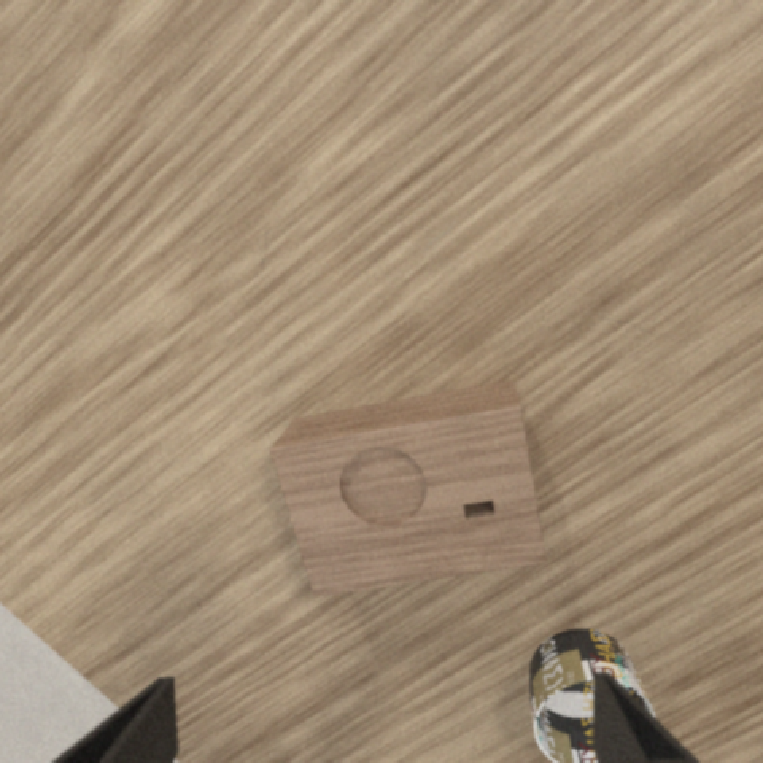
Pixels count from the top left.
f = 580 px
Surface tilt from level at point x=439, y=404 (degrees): 90
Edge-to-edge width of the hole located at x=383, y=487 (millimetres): 32
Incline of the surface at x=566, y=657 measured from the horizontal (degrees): 88
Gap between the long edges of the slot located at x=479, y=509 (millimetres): 6
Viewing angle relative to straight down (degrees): 18
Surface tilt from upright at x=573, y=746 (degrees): 1
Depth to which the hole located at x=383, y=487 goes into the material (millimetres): 3
